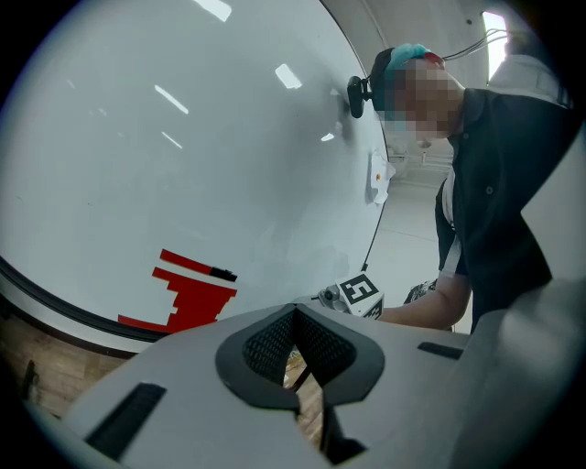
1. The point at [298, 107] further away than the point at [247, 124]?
Yes.
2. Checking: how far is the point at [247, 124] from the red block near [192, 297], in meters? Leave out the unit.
0.218
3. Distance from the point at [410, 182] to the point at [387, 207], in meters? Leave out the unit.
0.651
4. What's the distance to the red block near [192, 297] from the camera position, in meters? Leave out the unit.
0.135
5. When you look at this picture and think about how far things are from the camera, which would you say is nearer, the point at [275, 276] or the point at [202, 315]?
point at [202, 315]
